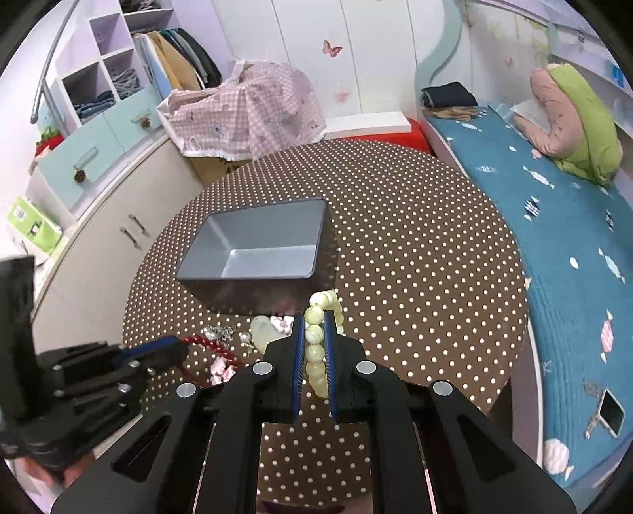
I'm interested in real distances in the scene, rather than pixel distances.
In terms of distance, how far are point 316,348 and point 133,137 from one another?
1.218 meters

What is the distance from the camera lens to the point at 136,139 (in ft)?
2.633

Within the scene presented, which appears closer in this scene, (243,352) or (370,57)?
(243,352)

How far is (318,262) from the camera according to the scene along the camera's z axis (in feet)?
0.631

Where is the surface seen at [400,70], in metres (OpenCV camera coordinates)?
(0.565, -1.226, 1.120)

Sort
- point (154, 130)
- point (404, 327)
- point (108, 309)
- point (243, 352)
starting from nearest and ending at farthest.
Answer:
point (404, 327)
point (243, 352)
point (108, 309)
point (154, 130)

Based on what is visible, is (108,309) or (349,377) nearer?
(349,377)

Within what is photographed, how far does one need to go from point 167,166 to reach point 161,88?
0.472 metres

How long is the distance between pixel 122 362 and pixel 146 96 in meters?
1.303

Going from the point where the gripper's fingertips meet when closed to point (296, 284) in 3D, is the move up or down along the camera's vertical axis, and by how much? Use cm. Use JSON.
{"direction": "up", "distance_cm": 2.0}

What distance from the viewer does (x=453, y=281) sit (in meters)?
0.214

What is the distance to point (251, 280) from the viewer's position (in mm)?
188

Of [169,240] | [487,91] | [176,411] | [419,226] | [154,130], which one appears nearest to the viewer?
[176,411]

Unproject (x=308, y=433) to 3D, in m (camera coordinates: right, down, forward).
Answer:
(-0.003, 0.137, 0.162)

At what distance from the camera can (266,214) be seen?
257mm

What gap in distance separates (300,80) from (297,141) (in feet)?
1.435

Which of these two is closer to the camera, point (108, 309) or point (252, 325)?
point (252, 325)

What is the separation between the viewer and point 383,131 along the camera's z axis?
1231 millimetres

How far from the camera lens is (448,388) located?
0.063m

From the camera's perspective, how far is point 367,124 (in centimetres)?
127.4

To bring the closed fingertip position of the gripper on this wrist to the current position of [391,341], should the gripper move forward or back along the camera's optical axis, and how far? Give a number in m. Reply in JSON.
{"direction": "forward", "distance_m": 0.069}

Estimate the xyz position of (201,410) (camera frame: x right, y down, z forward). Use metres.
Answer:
(-0.035, 0.047, 0.063)

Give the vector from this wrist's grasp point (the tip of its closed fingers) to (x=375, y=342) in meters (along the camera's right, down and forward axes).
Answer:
(0.054, 0.032, 0.071)

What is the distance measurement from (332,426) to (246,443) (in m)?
0.146

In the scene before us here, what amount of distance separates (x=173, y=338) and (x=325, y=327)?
13.2 cm

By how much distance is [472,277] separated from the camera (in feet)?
0.687

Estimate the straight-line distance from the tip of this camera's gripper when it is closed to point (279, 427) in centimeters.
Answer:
11.2
